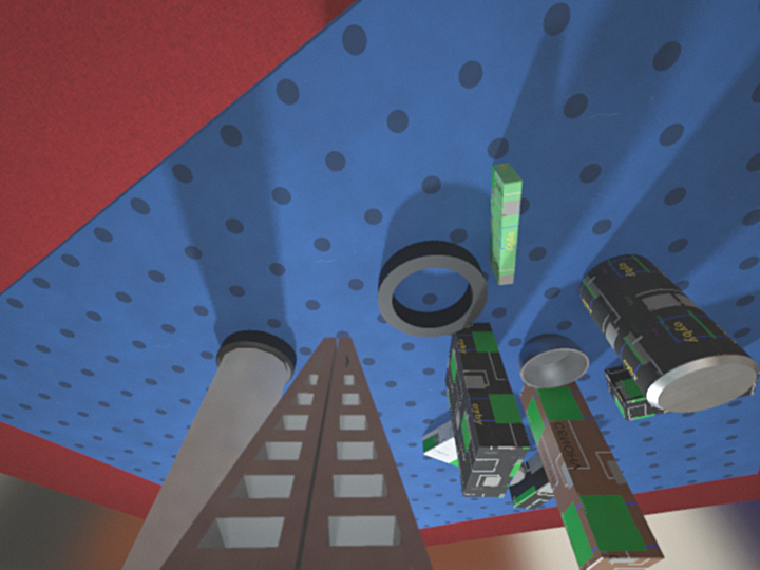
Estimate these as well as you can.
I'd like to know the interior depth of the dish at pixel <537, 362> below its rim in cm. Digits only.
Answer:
2.6
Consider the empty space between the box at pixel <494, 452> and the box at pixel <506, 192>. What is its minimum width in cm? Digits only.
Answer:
8.1
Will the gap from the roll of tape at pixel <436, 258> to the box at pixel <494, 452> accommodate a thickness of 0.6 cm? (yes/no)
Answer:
yes
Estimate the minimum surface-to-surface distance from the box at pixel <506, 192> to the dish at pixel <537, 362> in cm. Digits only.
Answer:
11.0
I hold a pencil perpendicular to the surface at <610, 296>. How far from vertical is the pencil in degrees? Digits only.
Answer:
90
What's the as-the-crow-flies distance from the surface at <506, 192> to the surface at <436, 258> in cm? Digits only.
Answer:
7.6
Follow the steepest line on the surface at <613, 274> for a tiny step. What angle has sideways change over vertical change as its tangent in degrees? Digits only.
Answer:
0
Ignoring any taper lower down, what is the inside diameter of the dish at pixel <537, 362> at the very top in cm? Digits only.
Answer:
6.6
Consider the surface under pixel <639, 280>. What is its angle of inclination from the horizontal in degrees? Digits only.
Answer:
90
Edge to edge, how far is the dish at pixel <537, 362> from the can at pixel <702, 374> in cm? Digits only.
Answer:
3.9
